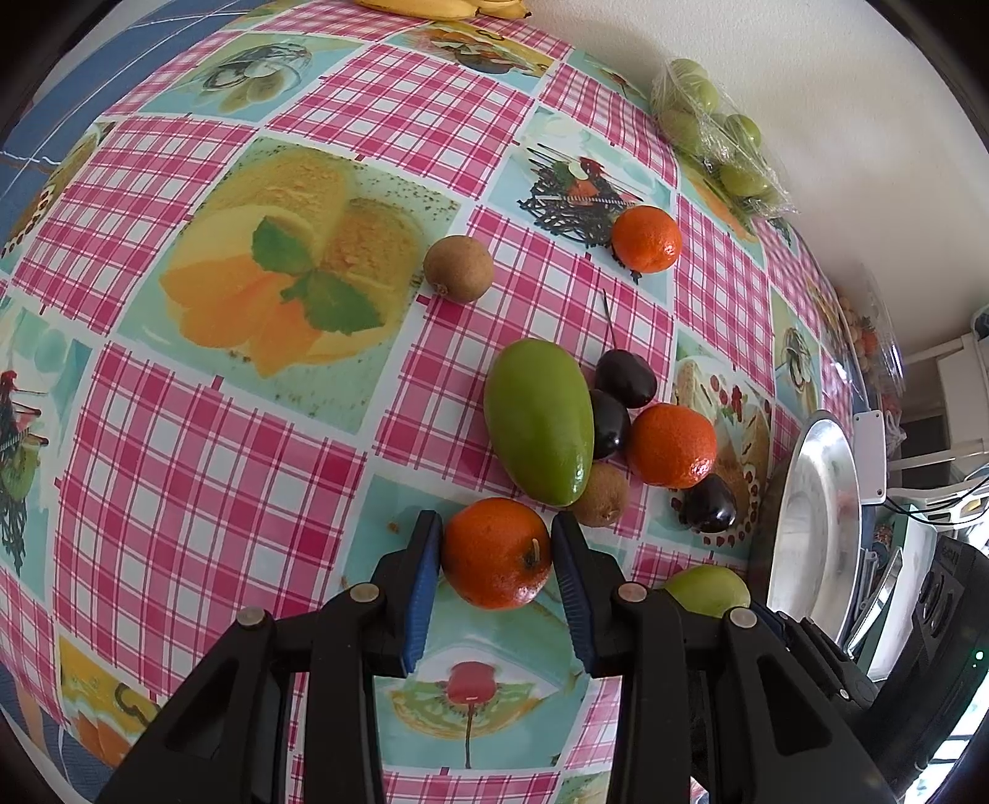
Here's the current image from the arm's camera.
If this photo were flipped upside down, would the round orange at 496,560 appear below the small brown fruit at 458,266?
no

Using screen coordinates where y increases downward, is the dy needed to move a cursor from the round orange at 496,560 to the green mango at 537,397 negative or positive?
negative

